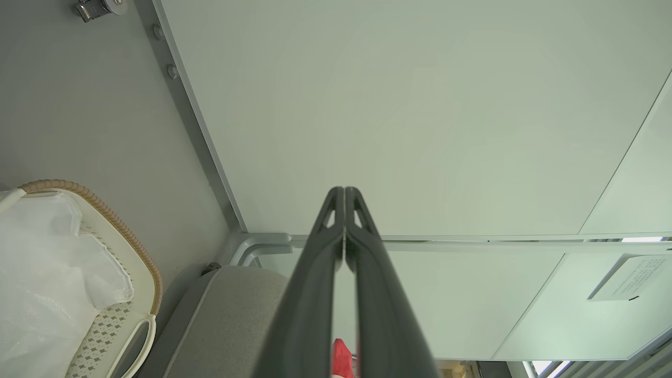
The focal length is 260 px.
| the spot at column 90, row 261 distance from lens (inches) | 15.3 |
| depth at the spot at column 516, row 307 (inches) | 39.4 |
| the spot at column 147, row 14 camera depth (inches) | 22.9 |
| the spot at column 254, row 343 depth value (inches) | 21.4 |
